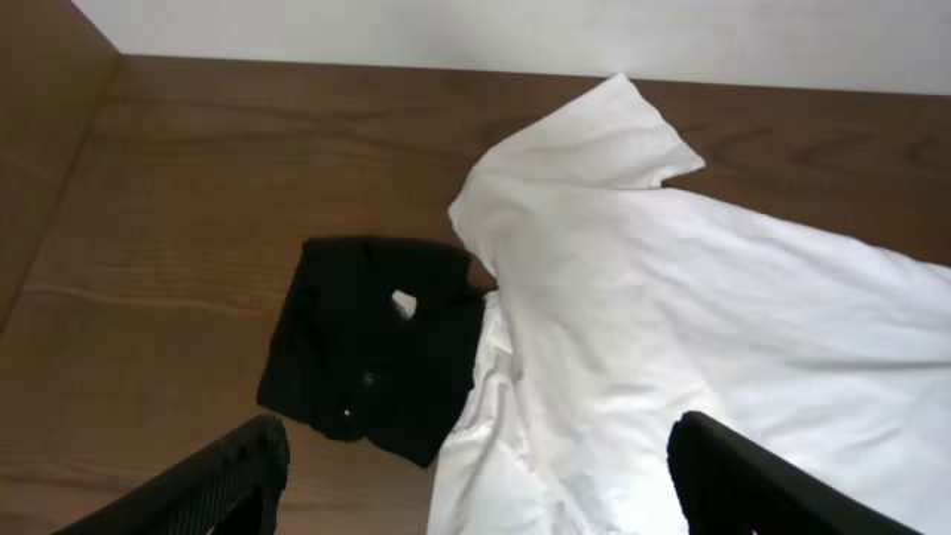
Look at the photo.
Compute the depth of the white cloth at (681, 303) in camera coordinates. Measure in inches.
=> 21.0 inches.
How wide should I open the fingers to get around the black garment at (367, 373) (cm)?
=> 20.1 centimetres.
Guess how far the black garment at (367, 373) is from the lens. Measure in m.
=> 0.463 metres.
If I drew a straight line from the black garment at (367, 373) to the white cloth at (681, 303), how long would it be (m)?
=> 0.343 metres.
